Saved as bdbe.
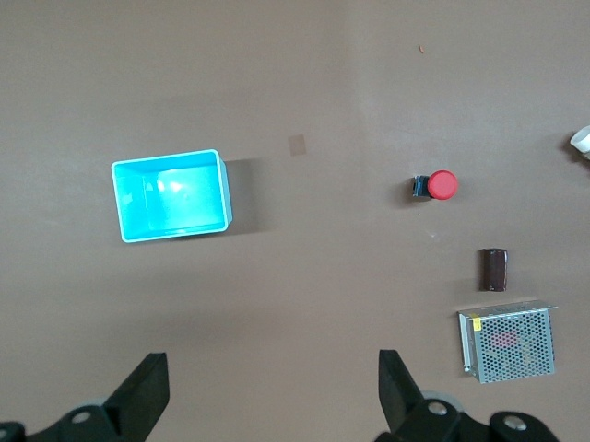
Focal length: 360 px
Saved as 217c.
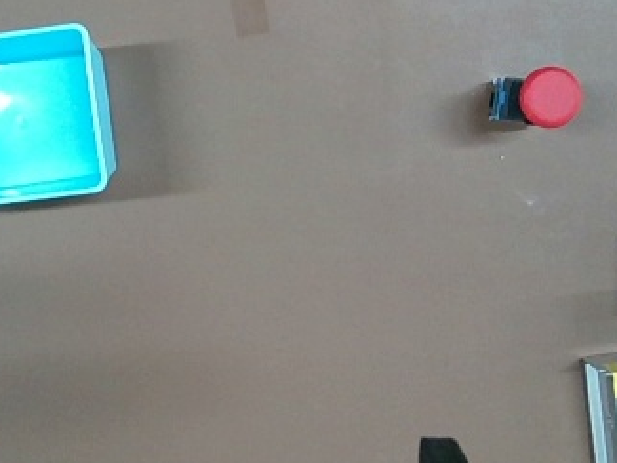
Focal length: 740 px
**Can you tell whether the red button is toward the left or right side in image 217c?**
Right.

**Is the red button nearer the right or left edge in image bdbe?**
Right.

